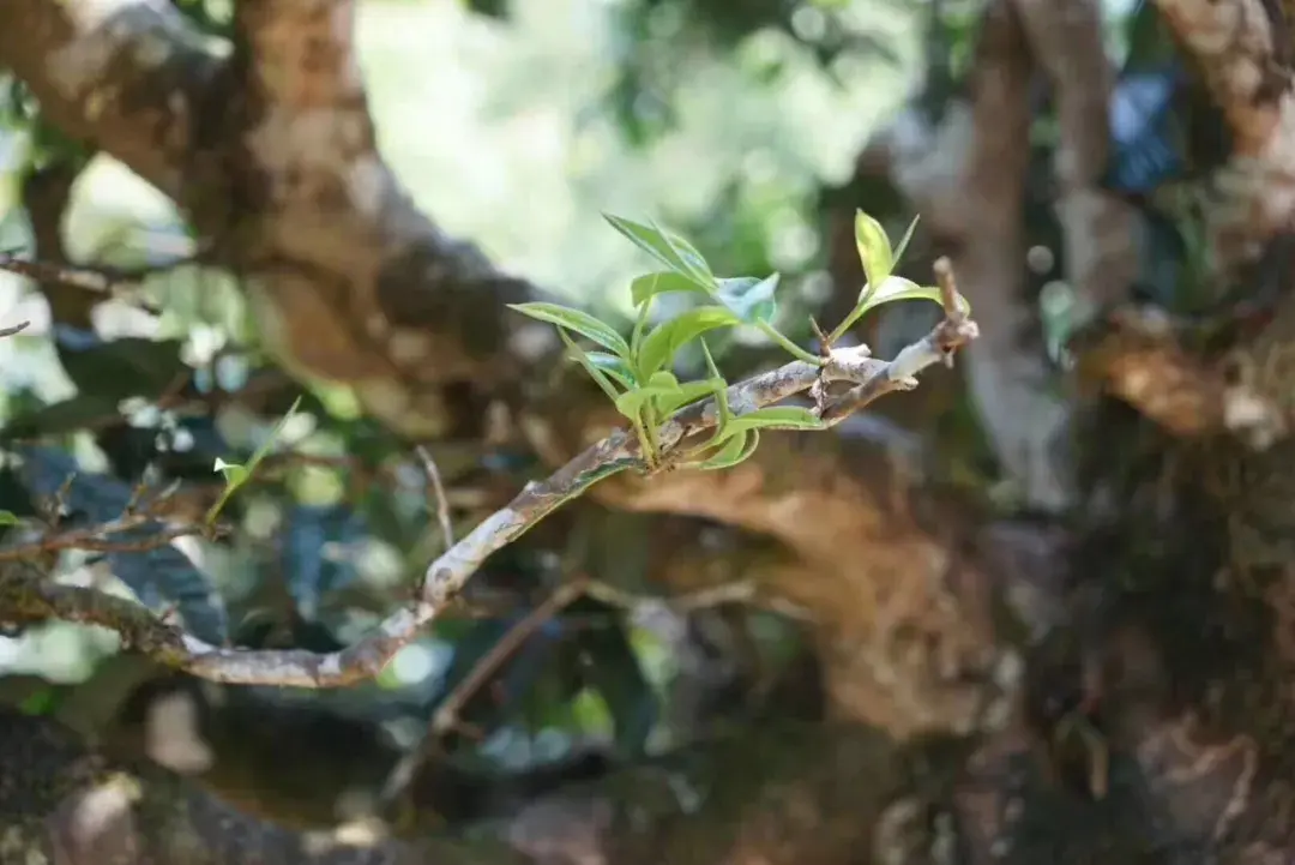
**Question:** Grasp planning: width of the thin branch located at 438,494 (cm)?
**Answer:** Approximately 0.3 cm.

**Question:** What does the green leaf located at 248,467 measure across (cm)?
**Answer:** Approximately 1.1 cm.

**Question:** In this picture, how far from the camera is the thin branch located at 438,494 (cm)?
**Answer:** Approximately 60.0 cm.

